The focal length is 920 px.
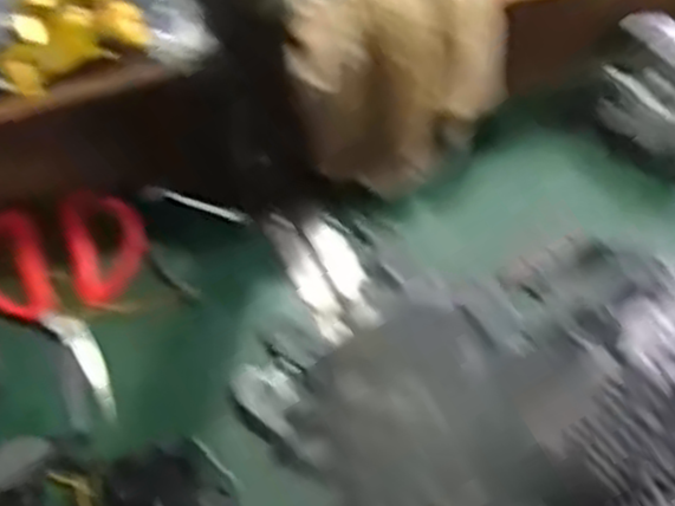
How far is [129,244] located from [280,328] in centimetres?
12.2

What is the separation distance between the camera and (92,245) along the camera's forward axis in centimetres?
60.8

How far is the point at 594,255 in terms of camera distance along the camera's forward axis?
617 mm

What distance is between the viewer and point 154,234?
0.616 m

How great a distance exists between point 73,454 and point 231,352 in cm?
10.9

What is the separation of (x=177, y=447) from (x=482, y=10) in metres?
0.343

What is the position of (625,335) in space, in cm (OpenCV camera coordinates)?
(17.3, 4.9, 57.9)

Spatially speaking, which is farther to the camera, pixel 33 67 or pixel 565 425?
pixel 33 67

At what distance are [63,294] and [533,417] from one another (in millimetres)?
298

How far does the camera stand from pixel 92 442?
51.9 centimetres

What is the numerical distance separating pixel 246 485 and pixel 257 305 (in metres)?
0.117

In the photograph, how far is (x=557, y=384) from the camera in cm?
54.1

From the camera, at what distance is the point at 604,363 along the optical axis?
54.7 cm

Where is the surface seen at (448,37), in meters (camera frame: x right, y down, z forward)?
(0.072, -0.140, 0.604)

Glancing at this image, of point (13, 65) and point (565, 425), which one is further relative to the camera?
point (13, 65)

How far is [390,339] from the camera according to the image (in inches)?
22.66

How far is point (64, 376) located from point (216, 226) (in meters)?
0.144

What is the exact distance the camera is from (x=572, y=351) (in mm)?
552

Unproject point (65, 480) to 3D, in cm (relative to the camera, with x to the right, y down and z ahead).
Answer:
(-14.9, 12.5, 50.0)

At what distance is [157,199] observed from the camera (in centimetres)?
63.0
